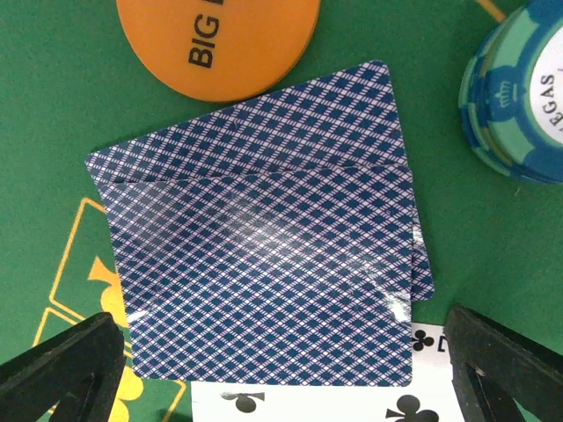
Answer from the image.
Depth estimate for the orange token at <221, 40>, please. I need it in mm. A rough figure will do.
80 mm.
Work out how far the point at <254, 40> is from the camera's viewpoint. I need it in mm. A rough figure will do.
79 mm.
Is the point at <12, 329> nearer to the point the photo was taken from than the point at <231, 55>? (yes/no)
No.
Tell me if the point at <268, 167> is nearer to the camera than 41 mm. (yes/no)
No.
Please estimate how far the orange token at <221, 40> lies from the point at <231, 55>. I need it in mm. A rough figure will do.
4 mm.
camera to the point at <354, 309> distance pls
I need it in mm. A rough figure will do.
93 mm.
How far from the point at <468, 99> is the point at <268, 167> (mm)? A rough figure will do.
48 mm.
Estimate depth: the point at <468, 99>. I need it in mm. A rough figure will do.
75 mm.
